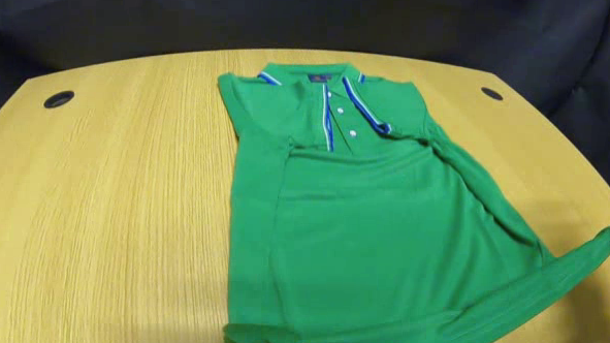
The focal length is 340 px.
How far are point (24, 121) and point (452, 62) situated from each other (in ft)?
2.844

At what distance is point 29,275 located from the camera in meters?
0.199

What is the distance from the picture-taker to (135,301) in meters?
0.207

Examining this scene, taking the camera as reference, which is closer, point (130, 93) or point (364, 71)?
point (130, 93)

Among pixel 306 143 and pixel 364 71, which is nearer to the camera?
pixel 306 143

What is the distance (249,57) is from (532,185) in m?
0.519

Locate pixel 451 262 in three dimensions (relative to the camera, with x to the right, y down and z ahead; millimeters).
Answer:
(135, 89, 268)

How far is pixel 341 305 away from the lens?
227 millimetres

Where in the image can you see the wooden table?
(77, 258)

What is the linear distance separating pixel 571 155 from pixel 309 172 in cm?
54.6

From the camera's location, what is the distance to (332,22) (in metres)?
0.586

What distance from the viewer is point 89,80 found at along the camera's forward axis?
466 millimetres

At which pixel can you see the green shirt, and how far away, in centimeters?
(357, 247), 27.0 centimeters

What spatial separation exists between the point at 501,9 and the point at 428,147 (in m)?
0.540

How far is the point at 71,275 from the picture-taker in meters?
0.211

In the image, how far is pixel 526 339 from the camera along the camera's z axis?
0.212 metres

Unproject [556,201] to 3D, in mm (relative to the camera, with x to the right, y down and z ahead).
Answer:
(362, 31, 372)

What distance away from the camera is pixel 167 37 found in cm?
53.1

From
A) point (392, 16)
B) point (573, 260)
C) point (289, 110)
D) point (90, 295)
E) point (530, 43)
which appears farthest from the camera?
point (530, 43)
